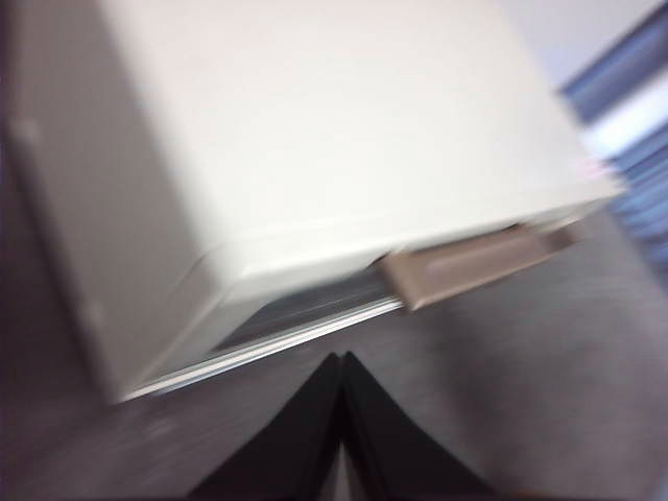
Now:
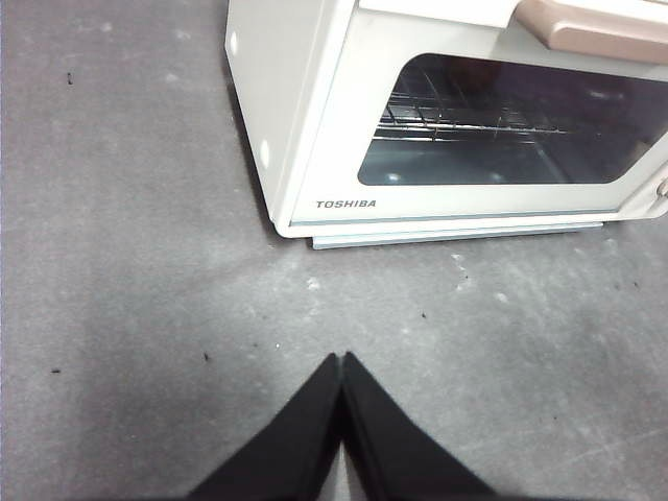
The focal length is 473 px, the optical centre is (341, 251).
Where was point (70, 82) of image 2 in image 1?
out of view
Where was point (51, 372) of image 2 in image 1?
out of view
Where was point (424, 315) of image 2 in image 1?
hidden
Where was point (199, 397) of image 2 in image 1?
out of view
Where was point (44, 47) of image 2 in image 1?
out of view
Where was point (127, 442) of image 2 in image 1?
out of view
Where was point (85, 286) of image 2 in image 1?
out of view
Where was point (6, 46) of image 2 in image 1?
out of view
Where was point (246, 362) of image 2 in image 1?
out of view
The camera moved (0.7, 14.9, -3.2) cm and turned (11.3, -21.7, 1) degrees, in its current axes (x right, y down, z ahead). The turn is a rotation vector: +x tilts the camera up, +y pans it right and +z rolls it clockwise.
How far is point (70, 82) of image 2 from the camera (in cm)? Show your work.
Same point in image 1: out of view, so can't triangulate
Estimated depth ≈ 37.4 cm
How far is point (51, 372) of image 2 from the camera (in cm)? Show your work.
Same point in image 1: out of view, so can't triangulate
Estimated depth ≈ 24.0 cm
